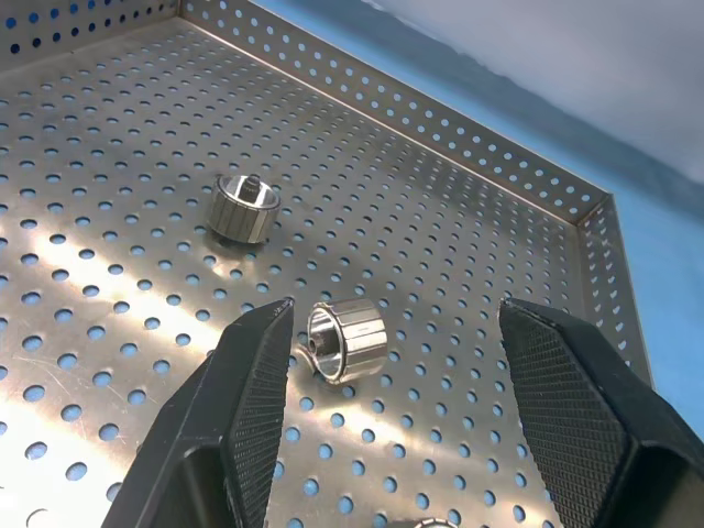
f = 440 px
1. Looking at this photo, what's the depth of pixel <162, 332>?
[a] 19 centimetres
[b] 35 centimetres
[a]
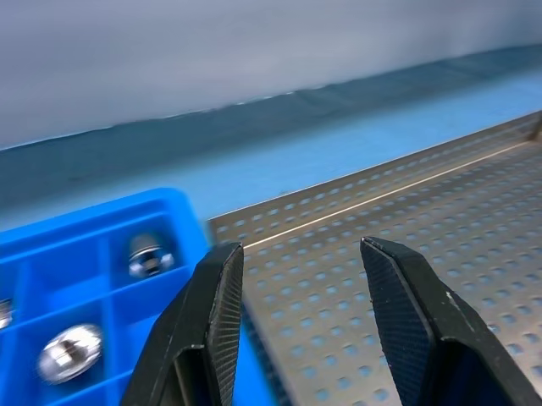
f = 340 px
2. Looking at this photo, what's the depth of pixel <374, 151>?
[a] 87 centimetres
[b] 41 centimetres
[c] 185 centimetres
[b]
